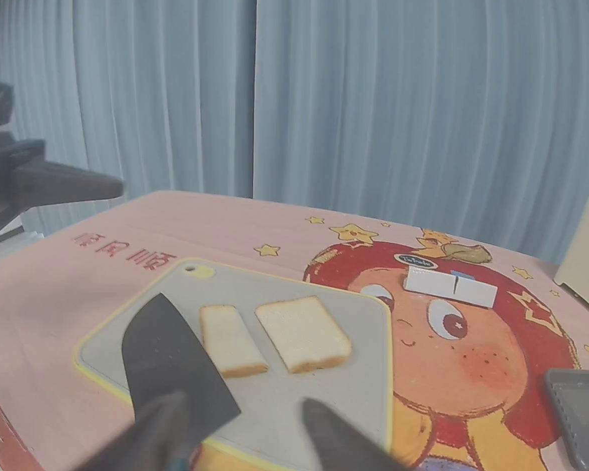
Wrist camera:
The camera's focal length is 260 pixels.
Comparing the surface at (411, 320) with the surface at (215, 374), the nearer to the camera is the surface at (215, 374).
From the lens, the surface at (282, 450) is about 12.7 cm away.
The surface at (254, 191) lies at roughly 105.8 cm from the camera.
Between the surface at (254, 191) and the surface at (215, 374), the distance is 94.5 cm.
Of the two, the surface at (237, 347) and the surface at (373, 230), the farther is the surface at (373, 230).
